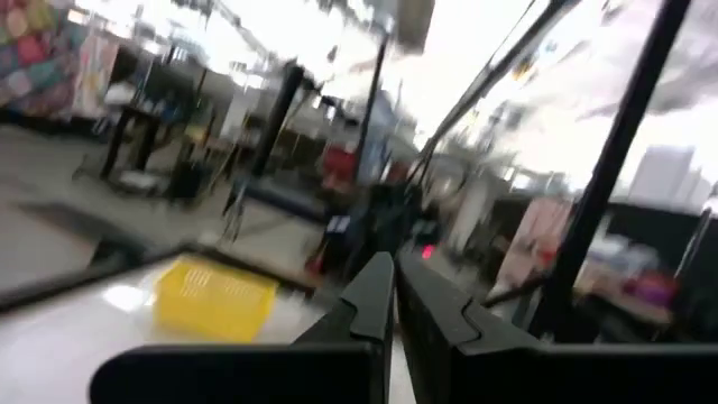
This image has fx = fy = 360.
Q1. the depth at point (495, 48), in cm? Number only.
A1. 369.2

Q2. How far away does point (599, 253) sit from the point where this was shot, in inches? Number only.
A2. 92.2

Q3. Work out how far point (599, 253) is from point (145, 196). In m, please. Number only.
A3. 4.187

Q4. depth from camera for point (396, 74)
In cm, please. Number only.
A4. 431.1

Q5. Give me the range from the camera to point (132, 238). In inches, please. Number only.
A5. 109.2

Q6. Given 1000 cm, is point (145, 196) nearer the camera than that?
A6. yes

